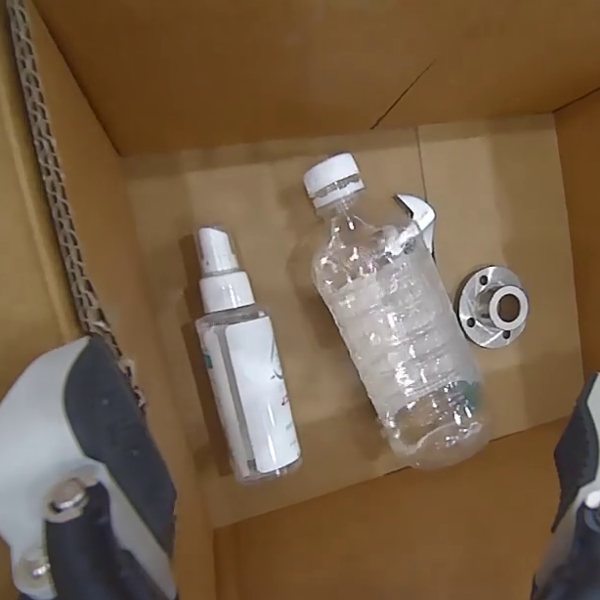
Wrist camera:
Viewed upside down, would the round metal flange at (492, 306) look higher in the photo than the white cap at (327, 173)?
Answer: yes
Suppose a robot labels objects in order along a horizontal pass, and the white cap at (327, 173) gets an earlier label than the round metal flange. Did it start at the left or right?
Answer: left
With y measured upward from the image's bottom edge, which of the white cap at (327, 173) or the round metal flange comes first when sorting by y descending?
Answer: the white cap
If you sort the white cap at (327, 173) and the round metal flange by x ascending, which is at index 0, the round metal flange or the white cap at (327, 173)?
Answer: the white cap
